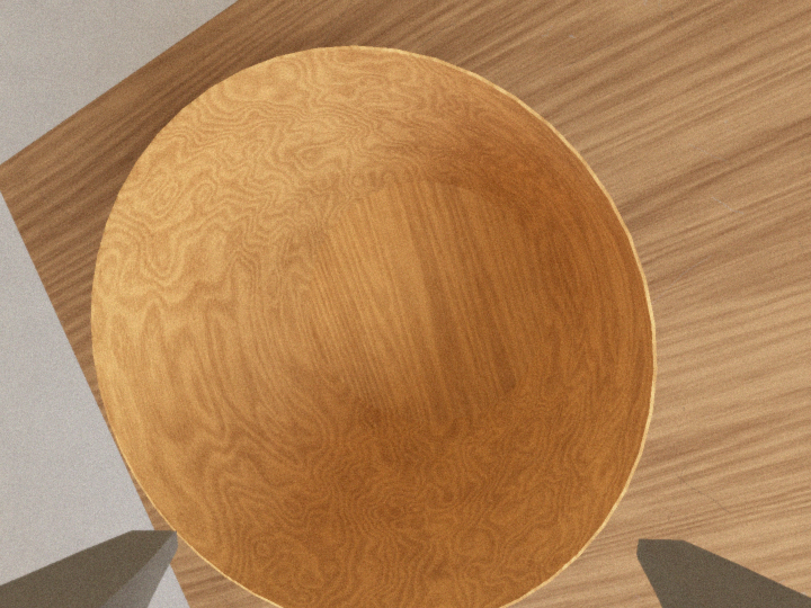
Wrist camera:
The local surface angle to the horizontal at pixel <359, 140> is 76°.
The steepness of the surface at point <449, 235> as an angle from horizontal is 0°.
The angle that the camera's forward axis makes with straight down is 16°.
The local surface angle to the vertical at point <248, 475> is 5°.
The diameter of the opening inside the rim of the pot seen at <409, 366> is 23.4 centimeters.
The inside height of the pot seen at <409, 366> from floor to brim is 16.2 centimeters.
